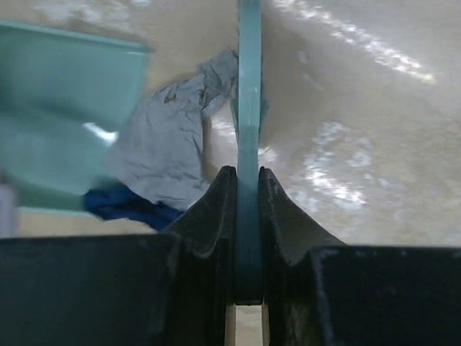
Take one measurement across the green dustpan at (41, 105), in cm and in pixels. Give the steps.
Physical size: about 14.9 cm
Edge pixels: (25, 205), (54, 29)
Apparent size = sqrt((54 - 25)^2 + (205 - 29)^2) = 178 px
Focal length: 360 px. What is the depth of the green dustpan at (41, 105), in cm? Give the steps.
Depth = focal length * physical size / apparent size = 360 * 14.9 / 178 = 30.1 cm
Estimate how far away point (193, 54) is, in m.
0.27
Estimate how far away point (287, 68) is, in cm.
26.1
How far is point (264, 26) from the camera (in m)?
0.26
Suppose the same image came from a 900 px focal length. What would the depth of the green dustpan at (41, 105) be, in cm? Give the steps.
Depth = focal length * physical size / apparent size = 900 * 14.9 / 178 = 75.3 cm
